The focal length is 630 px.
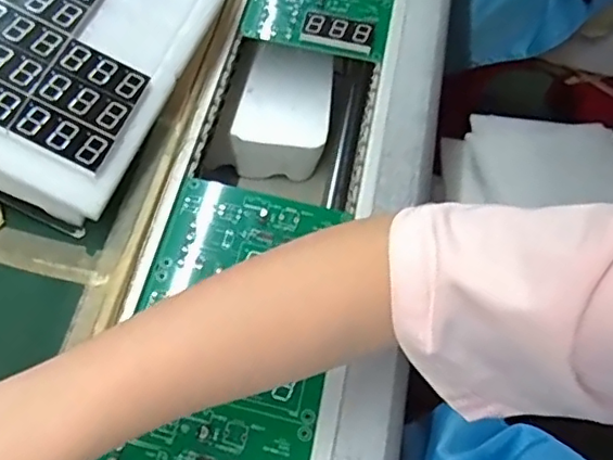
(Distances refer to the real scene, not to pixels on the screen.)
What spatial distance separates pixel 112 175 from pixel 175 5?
152mm

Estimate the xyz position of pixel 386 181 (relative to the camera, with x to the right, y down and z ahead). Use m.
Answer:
(0.056, -0.034, 0.455)

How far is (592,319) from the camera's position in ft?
0.822

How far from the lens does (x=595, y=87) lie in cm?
102.4

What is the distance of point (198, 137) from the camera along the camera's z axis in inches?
18.59

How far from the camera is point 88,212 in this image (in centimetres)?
38.8

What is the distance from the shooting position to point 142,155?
43.2 centimetres

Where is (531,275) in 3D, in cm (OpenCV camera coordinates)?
(9.0, 1.8, 26.6)

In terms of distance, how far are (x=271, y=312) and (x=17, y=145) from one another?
20.8cm

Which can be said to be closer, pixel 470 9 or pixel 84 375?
pixel 84 375

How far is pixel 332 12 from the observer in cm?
54.8

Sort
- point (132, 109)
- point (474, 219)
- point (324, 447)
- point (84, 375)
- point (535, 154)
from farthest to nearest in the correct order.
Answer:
point (535, 154), point (132, 109), point (324, 447), point (474, 219), point (84, 375)

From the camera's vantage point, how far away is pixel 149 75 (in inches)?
16.90

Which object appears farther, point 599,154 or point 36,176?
point 599,154

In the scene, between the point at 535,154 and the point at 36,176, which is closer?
the point at 36,176

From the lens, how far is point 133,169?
1.396ft

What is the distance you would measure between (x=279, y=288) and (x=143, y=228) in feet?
0.534

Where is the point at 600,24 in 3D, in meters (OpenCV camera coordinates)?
(0.398, -0.281, 0.901)

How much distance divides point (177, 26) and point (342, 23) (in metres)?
0.149

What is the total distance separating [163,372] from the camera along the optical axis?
0.269 metres

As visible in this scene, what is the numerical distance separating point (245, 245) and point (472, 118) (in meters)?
0.527

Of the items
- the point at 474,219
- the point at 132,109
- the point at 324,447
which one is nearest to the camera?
the point at 474,219

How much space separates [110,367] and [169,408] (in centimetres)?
3.2
